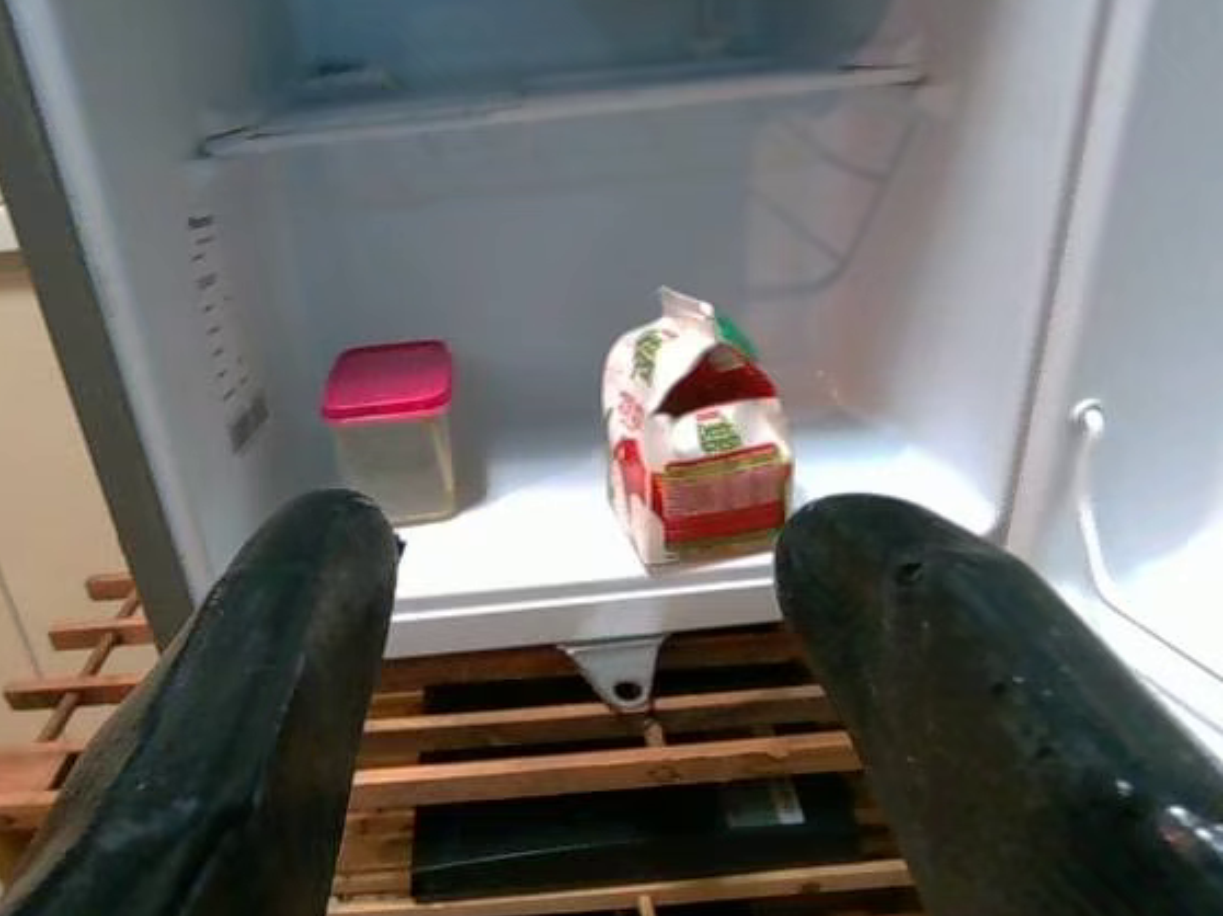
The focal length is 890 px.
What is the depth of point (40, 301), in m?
0.323
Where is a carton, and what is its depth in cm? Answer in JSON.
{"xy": [700, 452], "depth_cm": 35.4}
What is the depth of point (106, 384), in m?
0.337
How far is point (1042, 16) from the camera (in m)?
0.318
